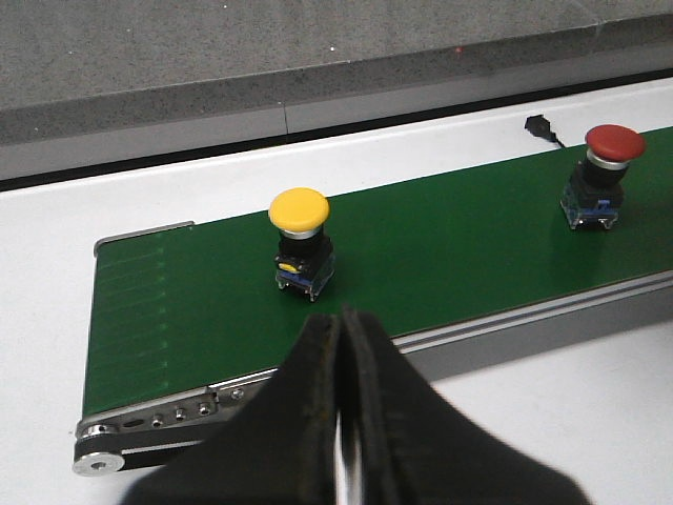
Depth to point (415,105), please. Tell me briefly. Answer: The estimated depth of point (415,105) from the camera is 24.7 inches.
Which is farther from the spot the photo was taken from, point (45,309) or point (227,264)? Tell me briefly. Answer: Between point (45,309) and point (227,264), the greater distance from the camera belongs to point (45,309).
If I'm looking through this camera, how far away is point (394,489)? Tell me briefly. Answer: Point (394,489) lies at roughly 2.4 inches from the camera.
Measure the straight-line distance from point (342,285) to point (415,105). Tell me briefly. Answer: The distance separating point (342,285) and point (415,105) is roughly 13.0 inches.
